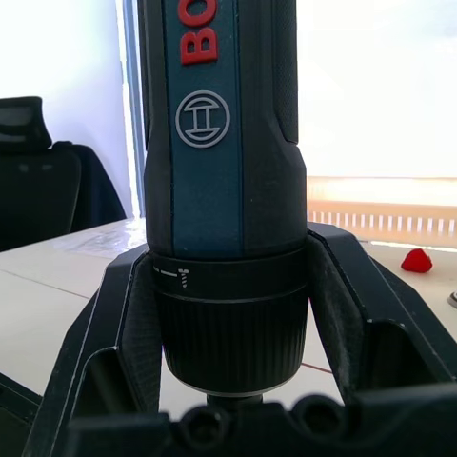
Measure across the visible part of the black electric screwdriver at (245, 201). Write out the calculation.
Physical span ≈ 3.5 cm
Opposite edges: (146, 205), (305, 199)
Span in pixels = √((305 - 146)² + (205 - 199)²) = 159 px
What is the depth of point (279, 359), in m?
0.084
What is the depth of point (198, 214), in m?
0.078
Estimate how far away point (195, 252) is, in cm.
7.9
